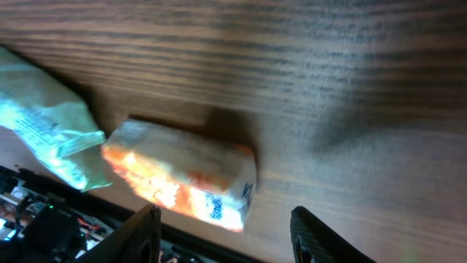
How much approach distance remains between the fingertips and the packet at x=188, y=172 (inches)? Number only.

0.5

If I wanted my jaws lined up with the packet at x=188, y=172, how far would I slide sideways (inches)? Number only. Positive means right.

-0.7

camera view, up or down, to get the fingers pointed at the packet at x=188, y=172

up

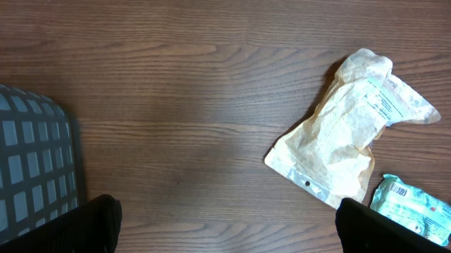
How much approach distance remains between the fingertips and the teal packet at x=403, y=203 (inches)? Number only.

7.5

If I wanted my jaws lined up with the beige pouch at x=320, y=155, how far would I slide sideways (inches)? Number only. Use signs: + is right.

+5.4

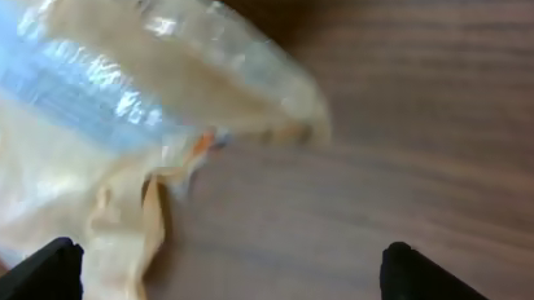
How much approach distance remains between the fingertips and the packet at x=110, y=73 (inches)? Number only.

2.3

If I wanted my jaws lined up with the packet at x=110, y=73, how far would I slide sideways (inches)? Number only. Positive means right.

-1.7

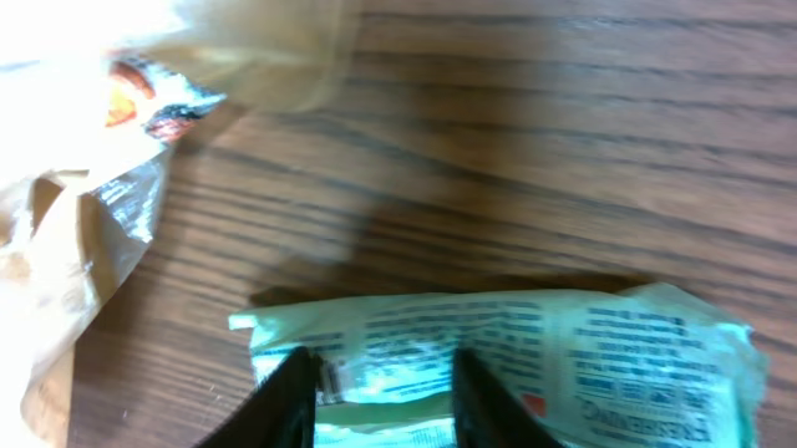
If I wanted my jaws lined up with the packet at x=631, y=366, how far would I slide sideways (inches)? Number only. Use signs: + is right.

+2.1

